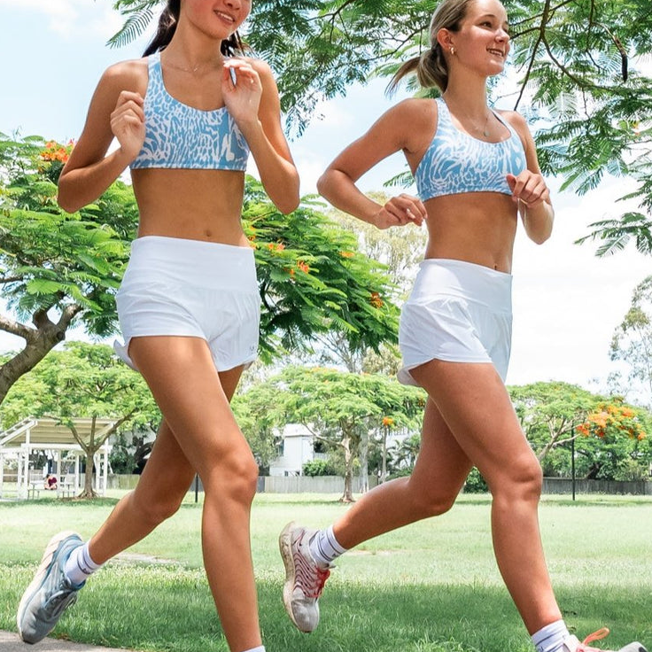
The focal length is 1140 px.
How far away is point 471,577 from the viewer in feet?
34.2

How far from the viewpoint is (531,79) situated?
24.5ft

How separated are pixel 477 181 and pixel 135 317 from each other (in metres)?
1.24

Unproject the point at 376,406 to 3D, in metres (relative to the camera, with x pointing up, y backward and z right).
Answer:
(-2.81, -40.18, 1.78)

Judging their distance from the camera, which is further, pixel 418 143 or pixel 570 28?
pixel 570 28

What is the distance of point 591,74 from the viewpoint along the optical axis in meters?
7.40

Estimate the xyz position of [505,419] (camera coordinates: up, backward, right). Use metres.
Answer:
(-0.27, -3.35, 0.52)

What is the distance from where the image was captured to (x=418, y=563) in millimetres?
13175

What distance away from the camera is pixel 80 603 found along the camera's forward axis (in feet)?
21.7

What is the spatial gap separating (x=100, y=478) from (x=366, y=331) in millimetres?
53757

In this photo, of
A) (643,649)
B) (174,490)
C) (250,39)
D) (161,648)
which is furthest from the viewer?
(250,39)

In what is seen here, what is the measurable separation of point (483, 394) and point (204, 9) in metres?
1.40

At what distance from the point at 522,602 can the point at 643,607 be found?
15.4 feet

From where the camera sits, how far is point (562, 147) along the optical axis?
7.98 m

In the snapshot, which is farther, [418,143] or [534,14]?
[534,14]

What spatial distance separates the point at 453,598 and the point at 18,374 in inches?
237

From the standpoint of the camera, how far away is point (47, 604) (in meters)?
3.76

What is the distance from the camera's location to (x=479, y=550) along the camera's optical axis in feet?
52.6

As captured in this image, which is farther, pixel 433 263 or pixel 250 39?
pixel 250 39

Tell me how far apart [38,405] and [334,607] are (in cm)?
3382

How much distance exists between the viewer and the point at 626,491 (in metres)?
59.2

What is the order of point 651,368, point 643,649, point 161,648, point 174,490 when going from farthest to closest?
point 651,368
point 161,648
point 174,490
point 643,649

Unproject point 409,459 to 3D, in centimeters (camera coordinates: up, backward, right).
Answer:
(-708, -6085, 444)
